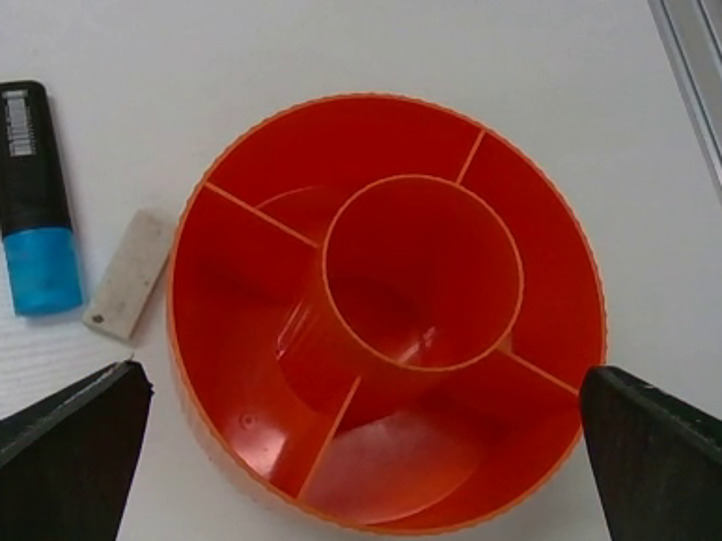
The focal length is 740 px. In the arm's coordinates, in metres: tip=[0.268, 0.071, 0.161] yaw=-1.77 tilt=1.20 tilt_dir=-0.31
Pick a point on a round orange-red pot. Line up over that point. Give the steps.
Round orange-red pot: at (245, 431)
Going straight down, the gripper lands at: (268, 455)
Error right in the picture ≈ -0.010 m
Error up in the picture ≈ 0.009 m
Picture right, in the arm's axes = (cos(yaw), sin(yaw)) = (cos(-1.77), sin(-1.77)) = (-0.198, -0.980)
Picture up, in the arm's axes = (-sin(yaw), cos(yaw)) = (0.980, -0.198)
Move = error right × picture right + error up × picture up = -0.010 × (-0.198, -0.980) + 0.009 × (0.980, -0.198) = (0.011, 0.008) m
New position = tip + move = (0.268, 0.071) + (0.011, 0.008) = (0.279, 0.079) m
Distance to move = √(0.011² + 0.008²) = 0.014 m
Already lined up (within 0.02 m)? 0.014 < 0.02, so yes
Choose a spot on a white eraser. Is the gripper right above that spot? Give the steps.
White eraser: at (127, 273)
Going straight down, the gripper lands at: (268, 455)
Error right in the picture ≈ -0.060 m
Error up in the picture ≈ 0.071 m
Picture right, in the arm's axes = (cos(yaw), sin(yaw)) = (cos(-1.77), sin(-1.77)) = (-0.198, -0.980)
Picture up, in the arm's axes = (-sin(yaw), cos(yaw)) = (0.980, -0.198)
Move = error right × picture right + error up × picture up = -0.060 × (-0.198, -0.980) + 0.071 × (0.980, -0.198) = (0.081, 0.045) m
New position = tip + move = (0.268, 0.071) + (0.081, 0.045) = (0.349, 0.116) m
Distance to move = √(0.081² + 0.045²) = 0.093 m
Lined up (within 0.02 m)? 0.093 ≥ 0.02, so no
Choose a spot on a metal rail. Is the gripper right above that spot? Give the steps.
Metal rail: at (721, 135)
Going straight down, the gripper lands at: (268, 455)
Error right in the picture ≈ 0.269 m
Error up in the picture ≈ 0.195 m
Picture right, in the arm's axes = (cos(yaw), sin(yaw)) = (cos(-1.77), sin(-1.77)) = (-0.198, -0.980)
Picture up, in the arm's axes = (-sin(yaw), cos(yaw)) = (0.980, -0.198)
Move = error right × picture right + error up × picture up = 0.269 × (-0.198, -0.980) + 0.195 × (0.980, -0.198) = (0.138, -0.302) m
New position = tip + move = (0.268, 0.071) + (0.138, -0.302) = (0.406, -0.231) m
Distance to move = √(0.138² + (-0.302)²) = 0.332 m
Lined up (within 0.02 m)? 0.332 ≥ 0.02, so no
